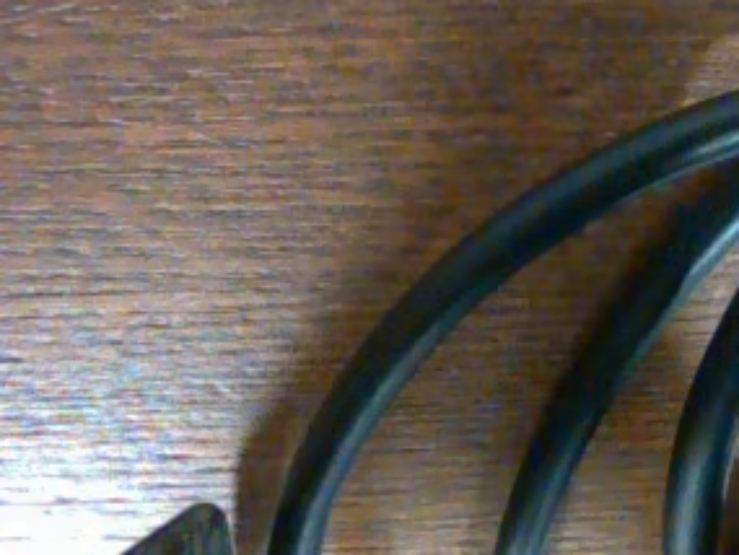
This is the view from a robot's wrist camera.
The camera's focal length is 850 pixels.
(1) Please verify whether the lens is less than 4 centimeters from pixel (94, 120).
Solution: no
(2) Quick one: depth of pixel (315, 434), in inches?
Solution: 3.8 inches
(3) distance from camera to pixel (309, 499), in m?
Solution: 0.099 meters
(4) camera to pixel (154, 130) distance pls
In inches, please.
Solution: 3.8 inches
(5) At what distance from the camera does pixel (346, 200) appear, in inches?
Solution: 3.7 inches
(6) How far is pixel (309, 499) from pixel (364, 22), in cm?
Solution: 5.3 centimeters
